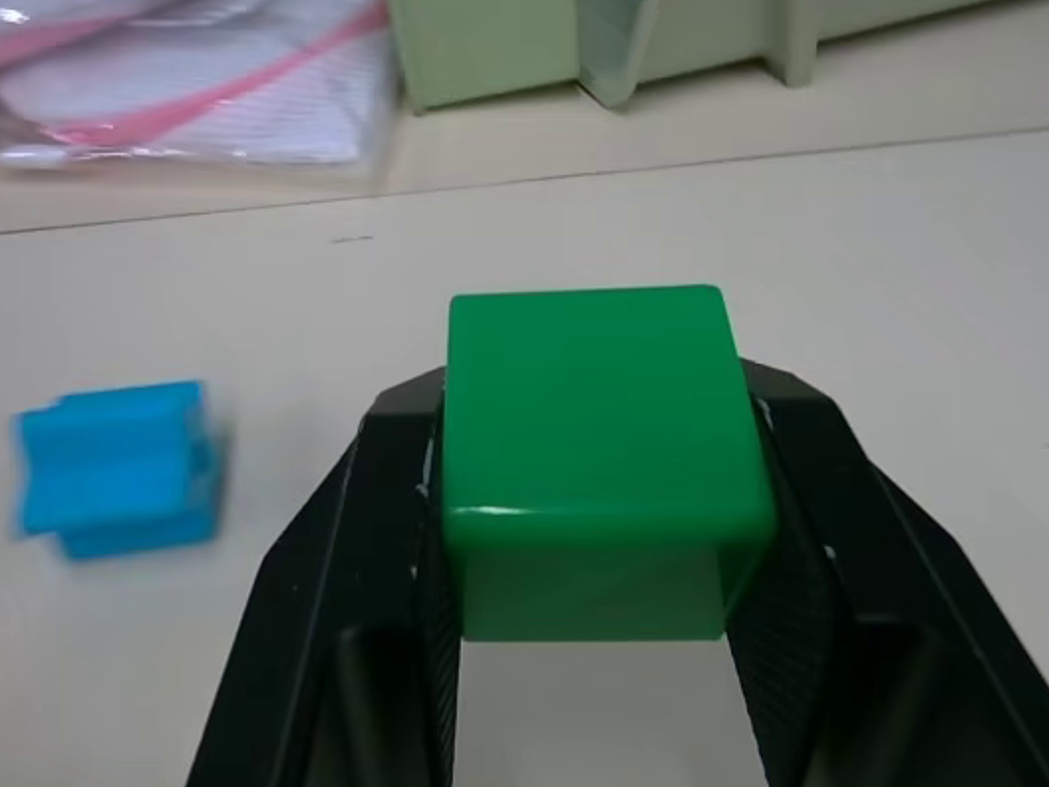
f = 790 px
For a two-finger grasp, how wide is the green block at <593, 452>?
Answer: I'd put it at 2.8 centimeters.
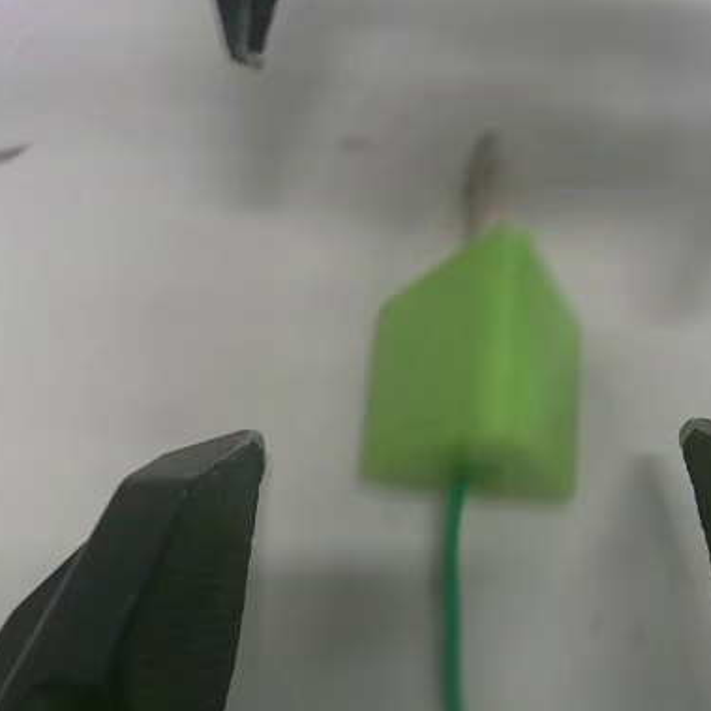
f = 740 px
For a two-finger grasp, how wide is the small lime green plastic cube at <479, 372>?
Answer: I'd put it at 3.2 centimeters.
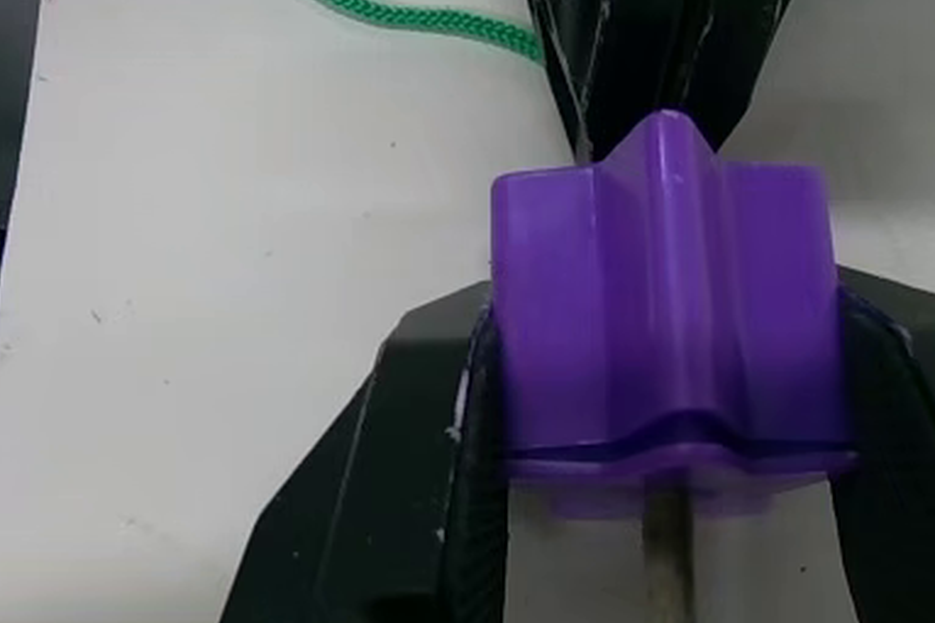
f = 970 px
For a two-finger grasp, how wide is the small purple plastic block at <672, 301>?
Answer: I'd put it at 3.0 centimeters.
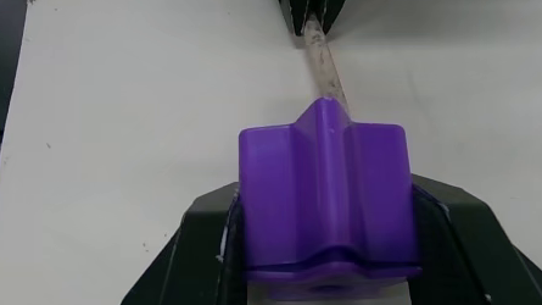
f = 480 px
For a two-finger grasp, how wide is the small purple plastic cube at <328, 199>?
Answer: I'd put it at 3.0 centimeters.
